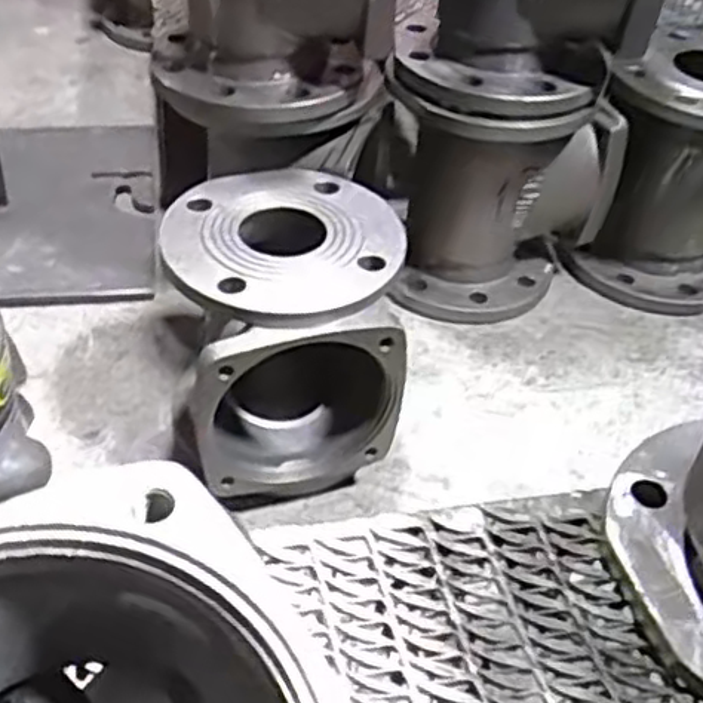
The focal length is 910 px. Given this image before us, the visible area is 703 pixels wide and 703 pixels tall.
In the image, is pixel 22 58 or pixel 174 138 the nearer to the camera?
pixel 174 138

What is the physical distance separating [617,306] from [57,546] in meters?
0.78

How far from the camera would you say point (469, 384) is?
2.776 ft

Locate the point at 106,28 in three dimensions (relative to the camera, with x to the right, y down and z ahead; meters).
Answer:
(-0.372, -0.489, 1.346)

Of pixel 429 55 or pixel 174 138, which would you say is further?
pixel 174 138

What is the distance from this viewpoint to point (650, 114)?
0.82m

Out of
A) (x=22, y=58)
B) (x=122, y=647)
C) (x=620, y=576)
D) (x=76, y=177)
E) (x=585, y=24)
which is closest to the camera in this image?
(x=122, y=647)

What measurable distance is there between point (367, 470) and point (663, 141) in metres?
0.40

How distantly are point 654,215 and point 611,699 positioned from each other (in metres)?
0.60

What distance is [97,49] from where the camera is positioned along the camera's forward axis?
1.30 metres

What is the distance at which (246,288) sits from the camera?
62.4 centimetres

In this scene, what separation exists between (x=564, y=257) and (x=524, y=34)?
279 millimetres

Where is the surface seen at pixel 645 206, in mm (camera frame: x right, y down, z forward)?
(289, -143, 915)

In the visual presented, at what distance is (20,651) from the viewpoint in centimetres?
26.1

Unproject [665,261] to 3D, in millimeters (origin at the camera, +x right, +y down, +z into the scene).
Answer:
(310, -90, 926)

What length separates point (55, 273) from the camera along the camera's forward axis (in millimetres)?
919

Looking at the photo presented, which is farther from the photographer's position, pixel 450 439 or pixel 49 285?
pixel 49 285

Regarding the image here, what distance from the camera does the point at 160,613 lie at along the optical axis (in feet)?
0.83

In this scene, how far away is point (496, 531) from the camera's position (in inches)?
19.14

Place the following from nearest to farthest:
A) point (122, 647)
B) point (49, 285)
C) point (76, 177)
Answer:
point (122, 647)
point (49, 285)
point (76, 177)

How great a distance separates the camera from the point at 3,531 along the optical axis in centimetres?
23.6

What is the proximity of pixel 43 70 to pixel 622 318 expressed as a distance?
85.8 cm

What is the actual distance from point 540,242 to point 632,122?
0.533ft
